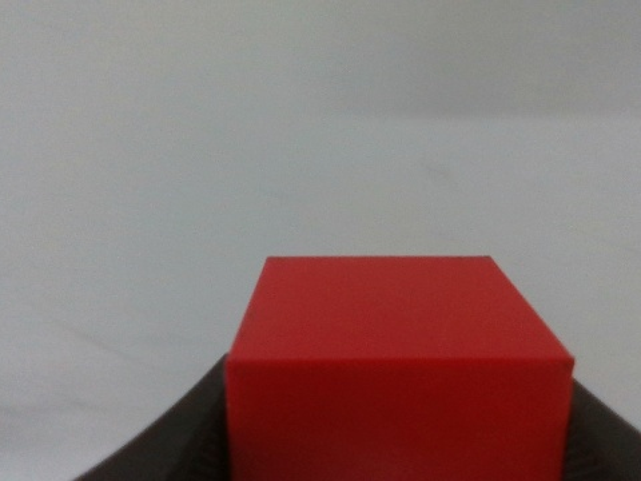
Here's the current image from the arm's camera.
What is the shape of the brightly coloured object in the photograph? The object is box-shaped, with flat faces and straight edges.
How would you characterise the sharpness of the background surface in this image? Soft and slightly blurred.
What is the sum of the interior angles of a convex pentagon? The interior angles of a convex pentagon sum to 540 degrees.
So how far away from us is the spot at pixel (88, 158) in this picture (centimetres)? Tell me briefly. Estimated at 22.1 centimeters.
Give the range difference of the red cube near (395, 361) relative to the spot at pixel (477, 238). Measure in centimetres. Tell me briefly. Looks like -12.7 centimeters.
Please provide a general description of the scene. A plain red block occupies the lower part of the view, with dark areas on either side of it at the bottom edge. Behind it is a pale grey, largely featureless surface with faint shading.
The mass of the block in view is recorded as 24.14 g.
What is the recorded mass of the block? The recorded mass of the block is 24.14 g.
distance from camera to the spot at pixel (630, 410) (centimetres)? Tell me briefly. Looks like 23.3 centimeters.
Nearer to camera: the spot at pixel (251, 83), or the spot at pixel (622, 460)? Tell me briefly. It looks like the spot at pixel (622, 460) is nearer.
